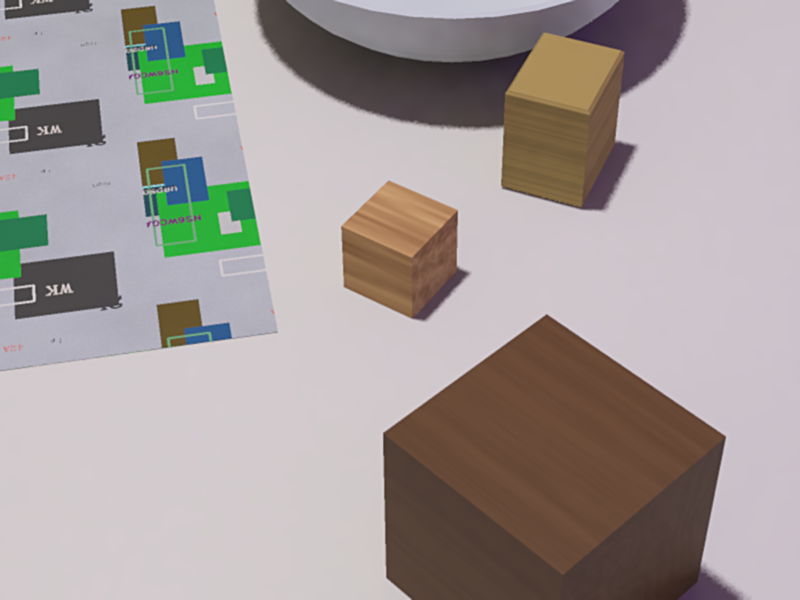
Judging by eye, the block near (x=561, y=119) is 51.5 centimeters from the camera.
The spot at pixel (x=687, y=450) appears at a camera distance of 38.8 centimeters.
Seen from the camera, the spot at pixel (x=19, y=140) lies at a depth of 56.4 centimeters.
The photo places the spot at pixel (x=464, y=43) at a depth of 54.9 centimeters.
